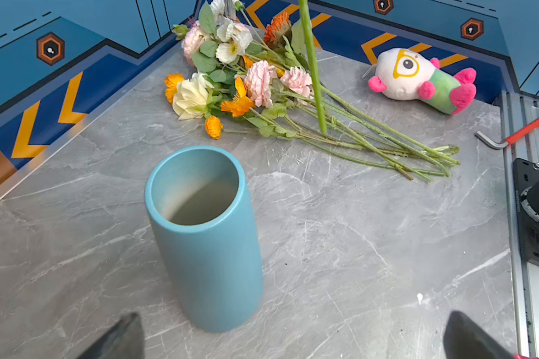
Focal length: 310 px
Q1. If you slide a sheet of paper up over the printed photo from its bottom edge, which of the orange bloom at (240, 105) or the blue vase gets hidden first?
A) the blue vase B) the orange bloom
A1. A

Q2. Would a line sliding down from the top of the photo reach the blue vase before the orange bloom?
A) no B) yes
A2. A

Q3. If this photo were flipped vertically, would the blue vase appear on the right or left side of the gripper?
A) right B) left
A3. B

Q4. Would the orange bloom need a longer hook than the blue vase to pull it in to the camera?
A) yes B) no
A4. A

